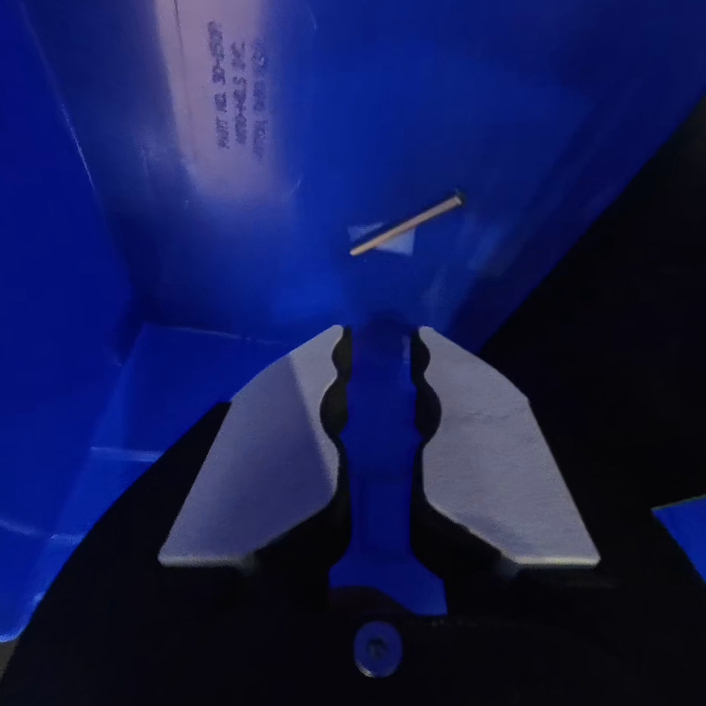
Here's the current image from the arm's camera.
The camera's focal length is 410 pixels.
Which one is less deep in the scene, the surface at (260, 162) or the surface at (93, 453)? the surface at (260, 162)
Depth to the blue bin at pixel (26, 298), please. 10.1 centimeters
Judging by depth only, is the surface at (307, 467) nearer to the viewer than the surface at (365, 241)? yes
